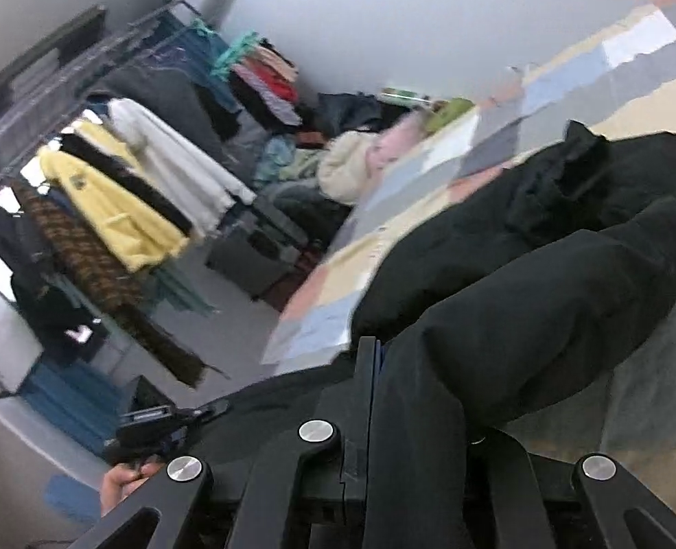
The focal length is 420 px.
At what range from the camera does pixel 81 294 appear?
5.386 feet

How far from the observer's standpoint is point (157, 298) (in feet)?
6.475

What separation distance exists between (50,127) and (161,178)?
2.065 feet

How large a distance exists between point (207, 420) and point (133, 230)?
46.25 inches

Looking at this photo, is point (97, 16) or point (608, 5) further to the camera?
point (97, 16)

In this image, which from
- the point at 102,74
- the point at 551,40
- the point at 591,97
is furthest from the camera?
the point at 102,74

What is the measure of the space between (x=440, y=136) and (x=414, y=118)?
937 millimetres

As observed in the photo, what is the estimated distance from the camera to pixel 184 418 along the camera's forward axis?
0.450 metres

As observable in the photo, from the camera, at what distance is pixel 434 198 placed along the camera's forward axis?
96.6cm

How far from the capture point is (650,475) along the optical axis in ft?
0.800

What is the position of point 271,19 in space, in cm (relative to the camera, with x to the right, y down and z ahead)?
(-43.4, -149.4, 215.2)

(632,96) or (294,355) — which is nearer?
(632,96)

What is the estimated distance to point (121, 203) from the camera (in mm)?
1397

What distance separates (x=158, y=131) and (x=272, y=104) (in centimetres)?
69.4

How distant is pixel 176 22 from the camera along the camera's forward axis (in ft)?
7.639

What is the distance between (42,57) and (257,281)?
1.815 metres

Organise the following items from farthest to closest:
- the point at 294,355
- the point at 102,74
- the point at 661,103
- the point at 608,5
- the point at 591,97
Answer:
the point at 102,74
the point at 608,5
the point at 294,355
the point at 591,97
the point at 661,103

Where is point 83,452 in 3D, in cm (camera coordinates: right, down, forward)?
(-135.8, 95.5, 178.3)

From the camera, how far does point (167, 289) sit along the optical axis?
76.00 inches

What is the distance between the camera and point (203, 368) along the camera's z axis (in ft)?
5.283

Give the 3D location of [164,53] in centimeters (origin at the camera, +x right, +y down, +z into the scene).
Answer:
(-93.6, -111.4, 183.8)

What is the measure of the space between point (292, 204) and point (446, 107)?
3.269 ft

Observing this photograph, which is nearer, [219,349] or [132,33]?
[132,33]
